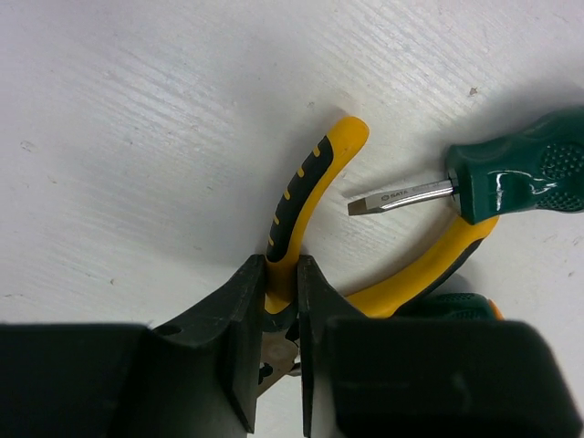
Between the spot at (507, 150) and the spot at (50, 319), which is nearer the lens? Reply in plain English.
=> The spot at (507, 150), it seems.
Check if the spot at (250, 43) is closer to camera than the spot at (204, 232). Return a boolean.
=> True
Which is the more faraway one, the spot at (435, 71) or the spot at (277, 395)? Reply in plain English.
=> The spot at (277, 395) is the more distant one.
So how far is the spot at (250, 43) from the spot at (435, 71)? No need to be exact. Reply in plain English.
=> Roughly 62mm.
